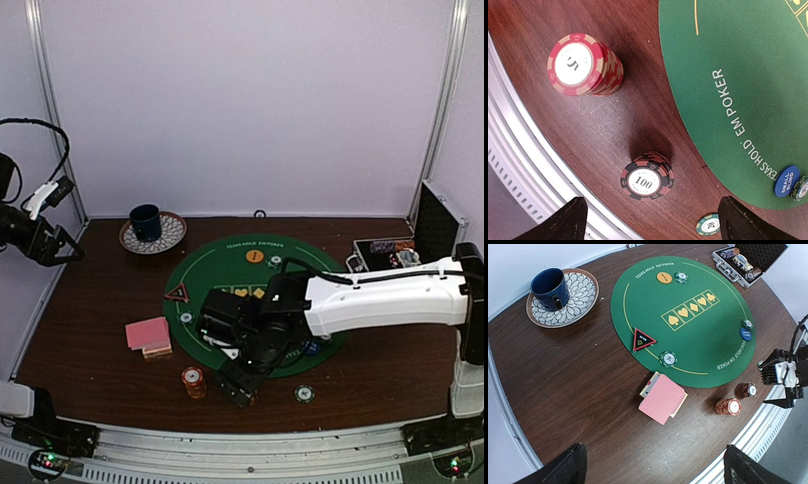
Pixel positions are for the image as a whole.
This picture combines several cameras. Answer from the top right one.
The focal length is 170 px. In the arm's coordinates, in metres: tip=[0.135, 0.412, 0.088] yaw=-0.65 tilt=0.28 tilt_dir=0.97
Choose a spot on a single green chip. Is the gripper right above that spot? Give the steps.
Single green chip: at (708, 225)
Where the gripper would land: (653, 178)
Gap right in the image ~ 0.069 m
Gap up in the image ~ -0.094 m
Image right, in the arm's axes = (cos(yaw), sin(yaw)) = (cos(-0.65), sin(-0.65)) = (0.796, -0.605)
Image up, in the arm's axes = (-sin(yaw), cos(yaw)) = (0.605, 0.796)
Move = gap right * image right + gap up * image up = 0.069 * (0.796, -0.605) + (-0.094) * (0.605, 0.796) = (-0.002, -0.117) m
Goal = tip + move = (0.135, 0.412) + (-0.002, -0.117) = (0.133, 0.295) m
Distance to move = sqrt((-0.002)**2 + (-0.117)**2) = 0.117 m
Lined up (within 0.02 m)? 0.117 >= 0.02, so no
